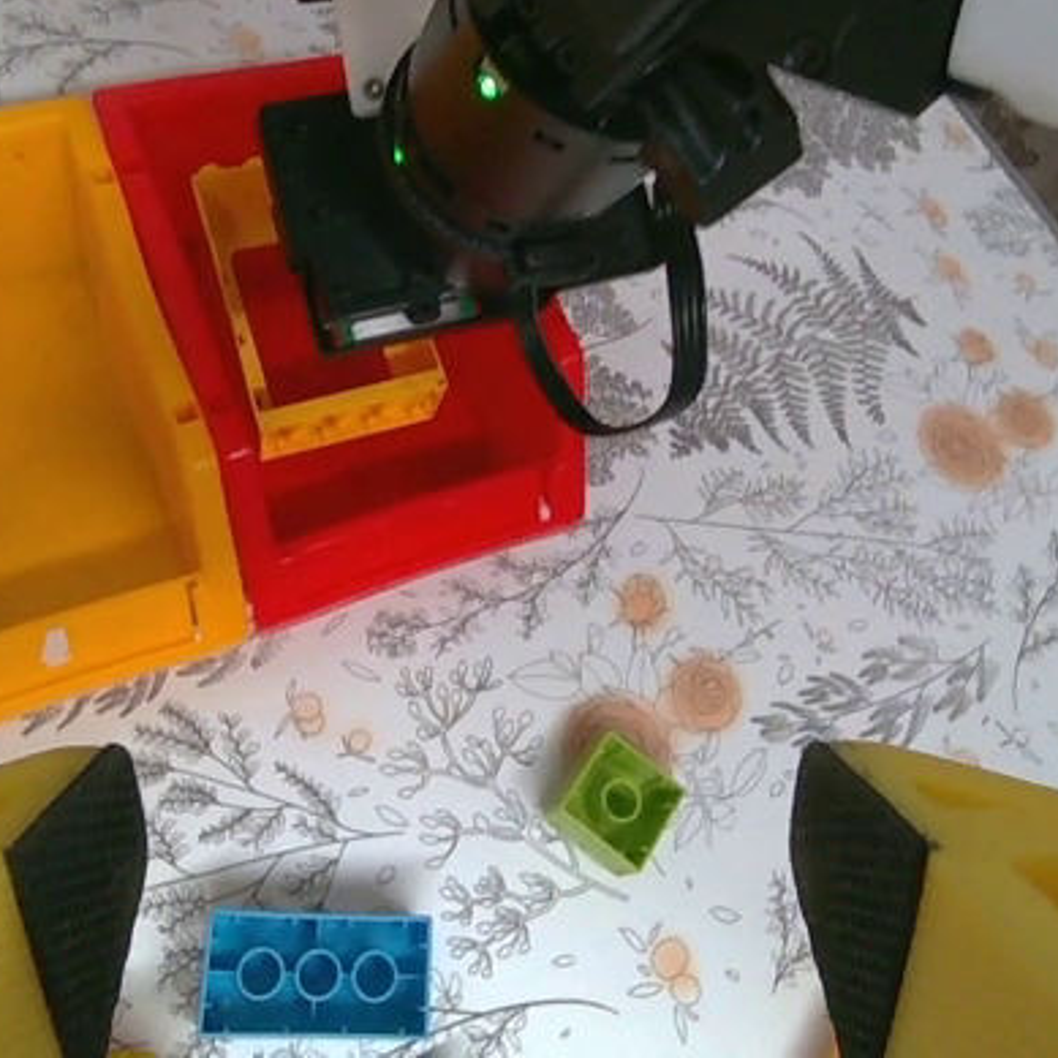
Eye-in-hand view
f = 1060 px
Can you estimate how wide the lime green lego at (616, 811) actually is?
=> Roughly 3.2 cm.
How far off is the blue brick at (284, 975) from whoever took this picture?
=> Roughly 29.3 cm.
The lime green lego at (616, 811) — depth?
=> Roughly 34.1 cm.
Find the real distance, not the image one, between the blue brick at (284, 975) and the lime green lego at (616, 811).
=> Roughly 11.4 cm.
